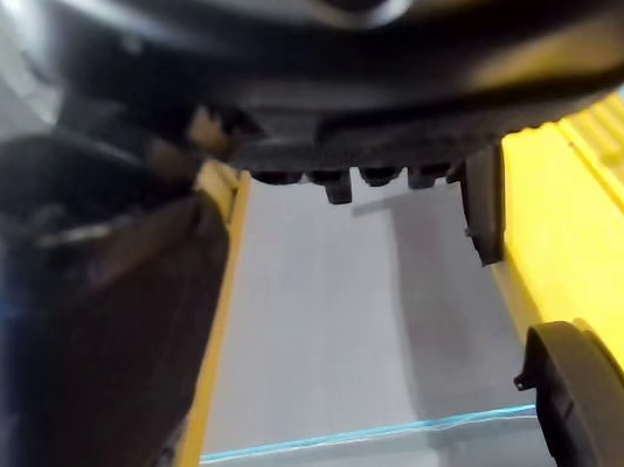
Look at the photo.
Prompt: Looking at this photo, what's the depth of the spot at pixel (423, 390)?
Response: The depth is 68.1 cm.

Prompt: At what distance from the camera does the spot at pixel (34, 431) appear?
Response: Depth: 4.1 cm.

Prompt: how far away is the spot at pixel (331, 95) from the spot at pixel (423, 390)
Response: Roughly 74.2 cm.

Prompt: Please estimate how far the spot at pixel (12, 188) lies from the spot at pixel (182, 168).
Response: The distance is about 2.4 cm.

Prompt: What is the depth value of the spot at pixel (92, 123)?
Response: Around 5.6 cm.

Prompt: Which sits further from the lens, the spot at pixel (153, 458) or the spot at pixel (12, 188)?
Response: It would be the spot at pixel (153, 458).

